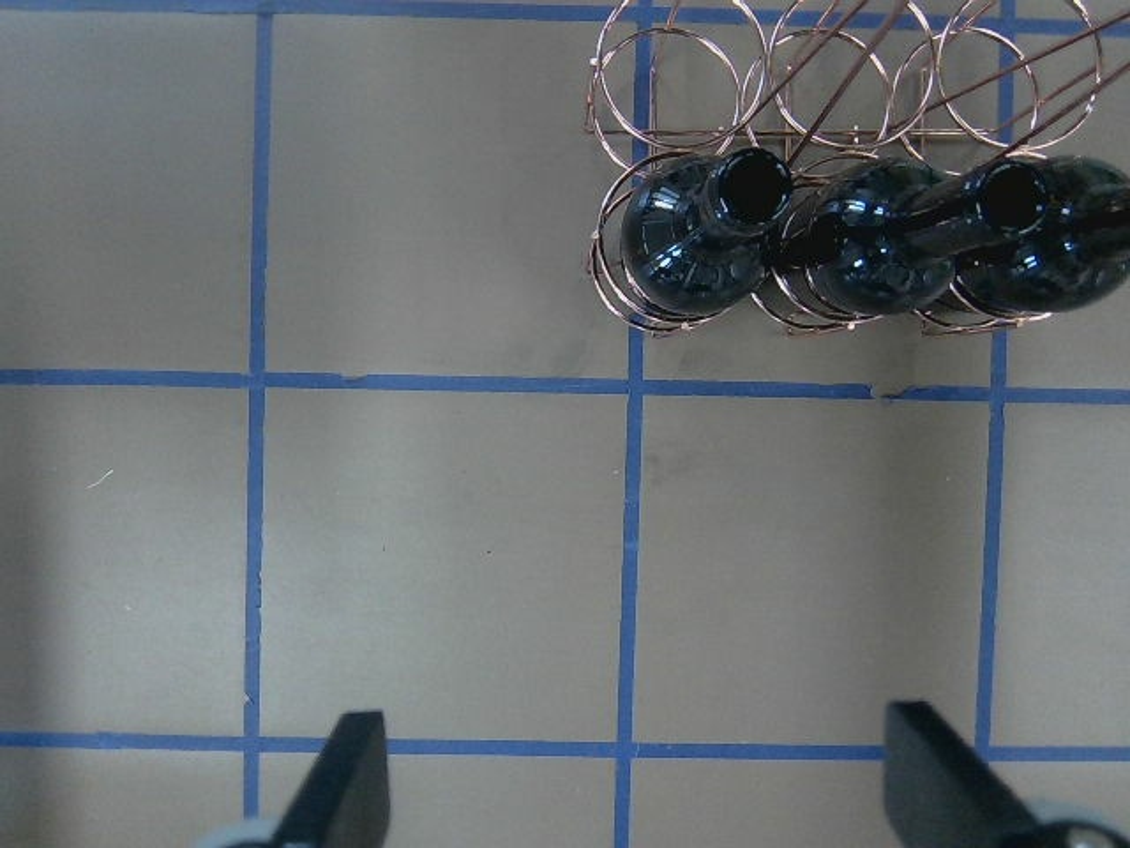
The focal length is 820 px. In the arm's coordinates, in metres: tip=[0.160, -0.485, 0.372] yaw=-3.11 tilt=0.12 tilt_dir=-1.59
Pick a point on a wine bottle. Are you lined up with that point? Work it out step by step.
Wine bottle: pixel (703, 212)
Where the gripper would land: (587, 526)
Offset right in the image ≈ 0.039 m
Offset up in the image ≈ 0.140 m
Image right, in the arm's axes = (cos(yaw), sin(yaw)) = (cos(-3.11), sin(-3.11)) = (-1.000, -0.032)
Image up, in the arm's axes = (-sin(yaw), cos(yaw)) = (0.032, -1.000)
Move = offset right · image right + offset up · image up = 0.039 · (-1.000, -0.032) + 0.140 · (0.032, -1.000) = (-0.035, -0.141) m
New position = tip + move = (0.160, -0.485) + (-0.035, -0.141) = (0.125, -0.626) m
Distance to move = √((-0.035)² + (-0.141)²) = 0.145 m
Lined up (within 0.02 m)? 0.145 ≥ 0.02, so no
